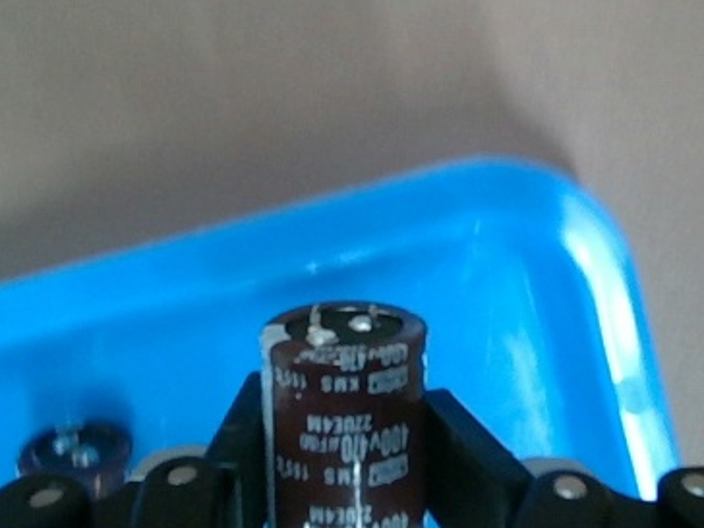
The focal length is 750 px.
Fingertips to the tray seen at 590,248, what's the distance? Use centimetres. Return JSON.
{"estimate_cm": 6.9}

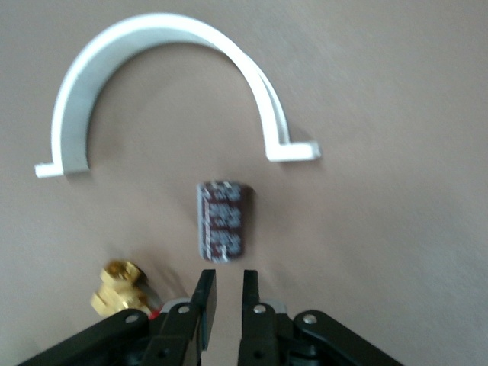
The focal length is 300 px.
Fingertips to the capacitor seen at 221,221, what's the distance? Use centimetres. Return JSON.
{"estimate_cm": 4.4}

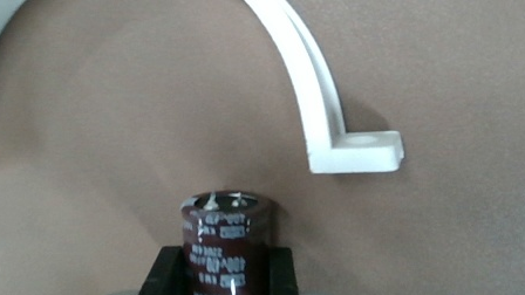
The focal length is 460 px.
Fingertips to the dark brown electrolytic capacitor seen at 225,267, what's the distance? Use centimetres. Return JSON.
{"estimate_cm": 2.3}

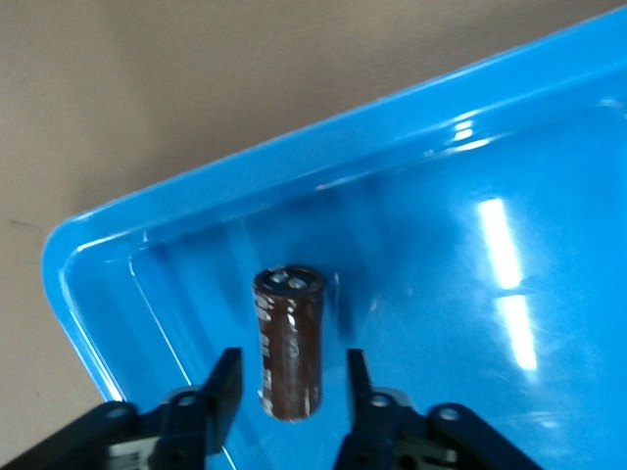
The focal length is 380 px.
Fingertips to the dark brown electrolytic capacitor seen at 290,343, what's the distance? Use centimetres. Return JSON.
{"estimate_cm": 2.5}

